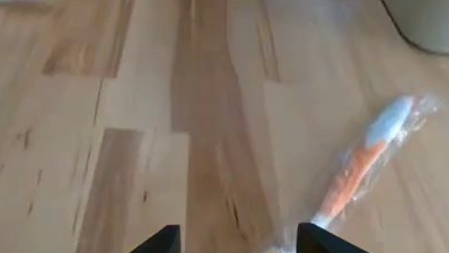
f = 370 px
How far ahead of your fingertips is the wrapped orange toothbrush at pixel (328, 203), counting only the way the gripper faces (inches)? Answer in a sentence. Ignoring sideways offset, the wrapped orange toothbrush at pixel (328, 203) is ahead of the fingertips along the tool axis by 2.5 in.
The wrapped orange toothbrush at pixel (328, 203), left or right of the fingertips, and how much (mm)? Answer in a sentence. The off-center distance of the wrapped orange toothbrush at pixel (328, 203) from the gripper centerline is 46 mm right.
